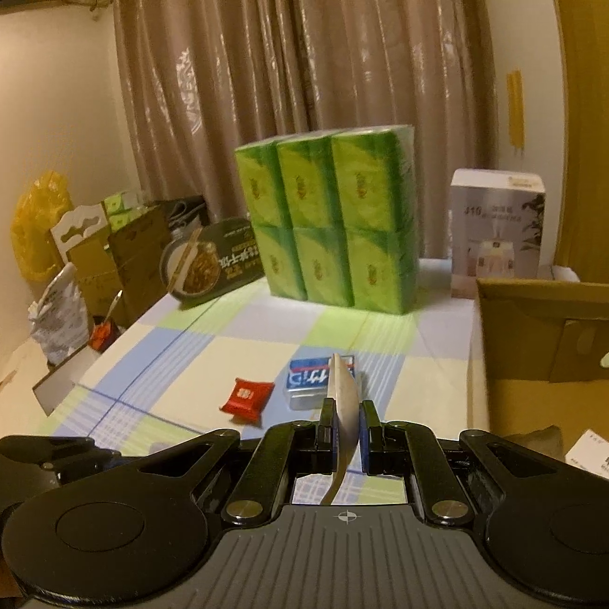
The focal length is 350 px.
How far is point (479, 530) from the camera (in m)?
0.050
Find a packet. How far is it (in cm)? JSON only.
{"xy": [247, 401], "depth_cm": 36.8}
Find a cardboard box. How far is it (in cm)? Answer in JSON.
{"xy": [595, 375], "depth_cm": 33.3}
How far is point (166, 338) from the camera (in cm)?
52.5
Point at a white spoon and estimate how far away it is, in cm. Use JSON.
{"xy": [343, 398], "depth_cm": 12.8}
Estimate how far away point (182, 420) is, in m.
0.378
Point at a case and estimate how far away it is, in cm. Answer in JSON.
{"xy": [307, 384], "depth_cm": 36.7}
